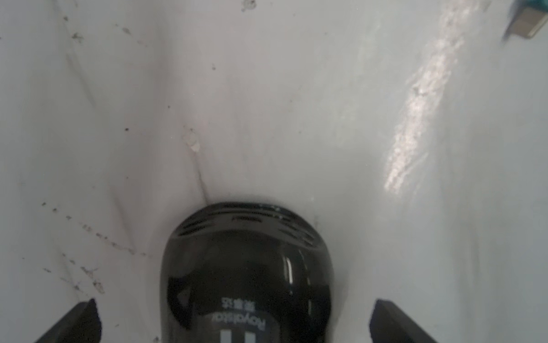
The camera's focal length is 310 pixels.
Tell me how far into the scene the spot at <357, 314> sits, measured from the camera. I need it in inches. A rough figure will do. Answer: approx. 5 inches
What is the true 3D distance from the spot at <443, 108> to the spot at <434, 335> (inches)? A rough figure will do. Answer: approx. 3 inches
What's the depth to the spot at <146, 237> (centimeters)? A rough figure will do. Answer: approx. 12 centimeters
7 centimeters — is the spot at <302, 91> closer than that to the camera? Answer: no
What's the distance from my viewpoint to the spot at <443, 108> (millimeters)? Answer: approx. 101 millimeters
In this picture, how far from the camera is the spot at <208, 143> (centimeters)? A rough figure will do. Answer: approx. 11 centimeters
